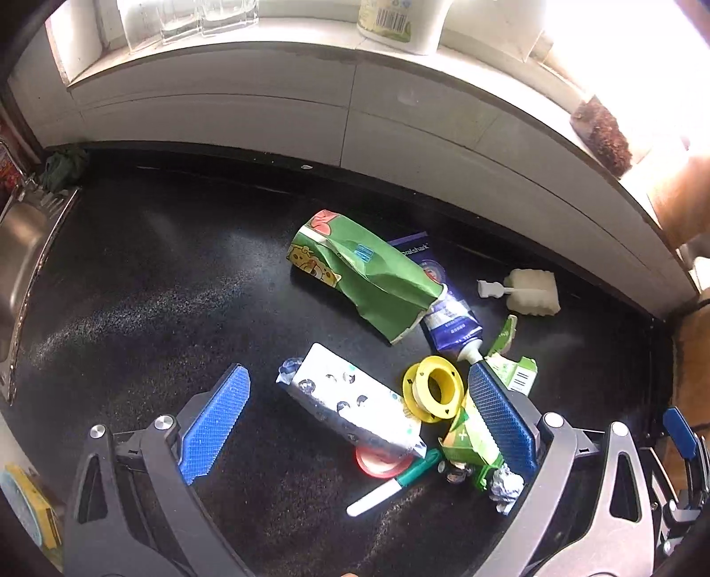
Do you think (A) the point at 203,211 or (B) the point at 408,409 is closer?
(B) the point at 408,409

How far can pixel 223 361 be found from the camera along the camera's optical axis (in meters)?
0.22

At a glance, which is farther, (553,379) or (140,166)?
(140,166)

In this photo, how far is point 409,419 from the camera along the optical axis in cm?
19.8

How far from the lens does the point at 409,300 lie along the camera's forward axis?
0.21 meters

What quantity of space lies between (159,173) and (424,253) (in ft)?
1.20

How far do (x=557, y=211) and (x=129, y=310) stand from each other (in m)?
0.46

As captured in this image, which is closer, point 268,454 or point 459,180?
point 268,454

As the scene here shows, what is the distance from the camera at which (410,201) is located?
26.1cm

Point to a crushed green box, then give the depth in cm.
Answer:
(360,275), 21.7 cm

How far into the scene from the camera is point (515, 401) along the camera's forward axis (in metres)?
0.08

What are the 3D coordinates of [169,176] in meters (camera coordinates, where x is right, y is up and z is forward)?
(-0.251, 0.149, 0.280)

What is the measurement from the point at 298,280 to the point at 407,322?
0.356ft

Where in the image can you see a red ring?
(377, 464)

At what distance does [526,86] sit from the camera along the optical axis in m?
0.17

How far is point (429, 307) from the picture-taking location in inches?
8.17

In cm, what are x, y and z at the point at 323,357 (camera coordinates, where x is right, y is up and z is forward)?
(-2.4, -5.1, 19.2)

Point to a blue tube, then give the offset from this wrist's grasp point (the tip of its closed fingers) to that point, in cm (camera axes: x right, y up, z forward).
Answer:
[448,320], offset (8.9, 0.4, 11.9)

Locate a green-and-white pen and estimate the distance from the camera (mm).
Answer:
(391,488), 186 mm

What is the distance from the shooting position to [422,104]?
0.572 feet

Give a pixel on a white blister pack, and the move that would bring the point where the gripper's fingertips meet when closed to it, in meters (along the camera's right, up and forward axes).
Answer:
(355, 409), offset (0.000, -0.053, 0.052)

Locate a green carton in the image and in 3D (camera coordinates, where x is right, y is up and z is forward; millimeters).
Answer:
[466,440], at (83, -115, 170)

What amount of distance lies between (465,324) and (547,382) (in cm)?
14.8
